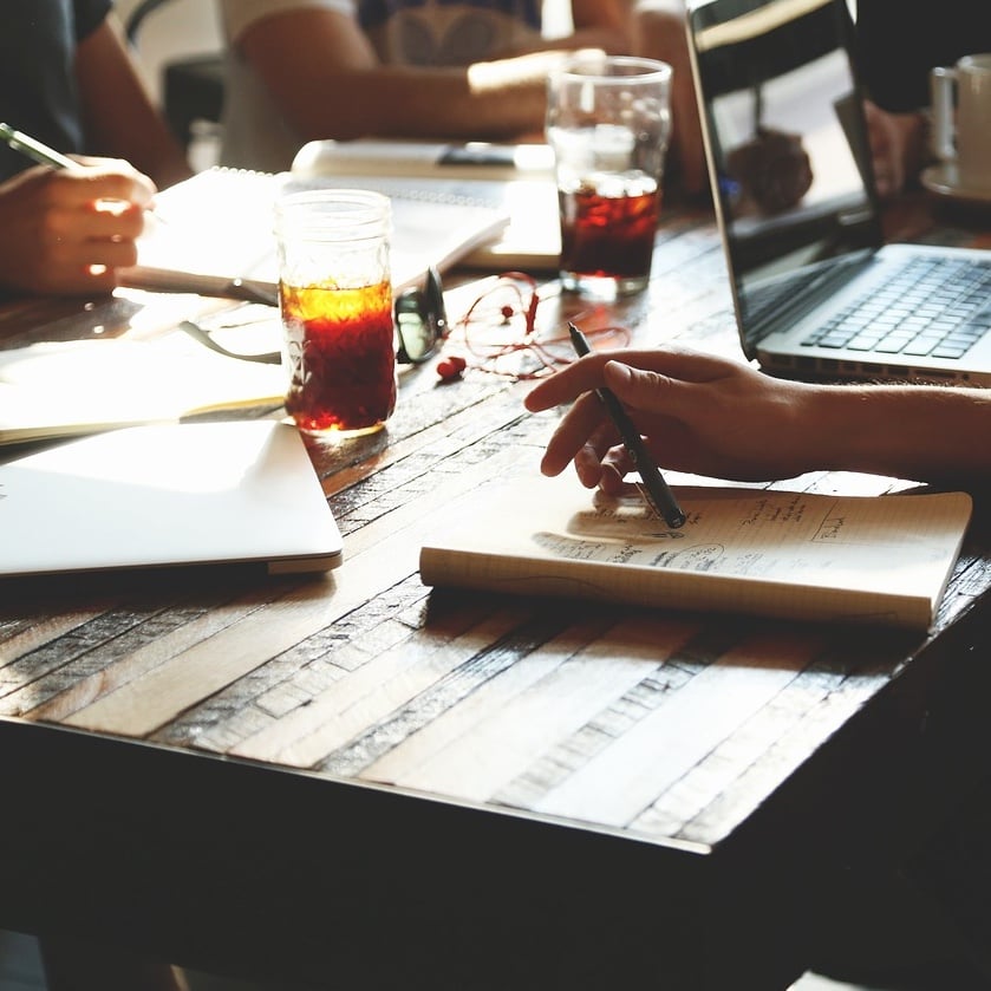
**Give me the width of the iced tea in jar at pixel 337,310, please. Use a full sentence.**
Side to side, the width of the iced tea in jar at pixel 337,310 is about 0.06 m.

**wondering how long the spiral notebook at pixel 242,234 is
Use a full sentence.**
At full length, the spiral notebook at pixel 242,234 measures close to 0.26 m.

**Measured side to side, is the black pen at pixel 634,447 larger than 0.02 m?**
No.

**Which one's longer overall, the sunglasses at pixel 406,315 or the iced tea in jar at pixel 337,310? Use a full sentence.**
Physically, out of the iced tea in jar at pixel 337,310 and the sunglasses at pixel 406,315, the larger is the sunglasses.

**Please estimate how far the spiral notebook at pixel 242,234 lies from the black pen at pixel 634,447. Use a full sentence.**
A straight line from the spiral notebook at pixel 242,234 to the black pen at pixel 634,447 would be 0.53 m long.

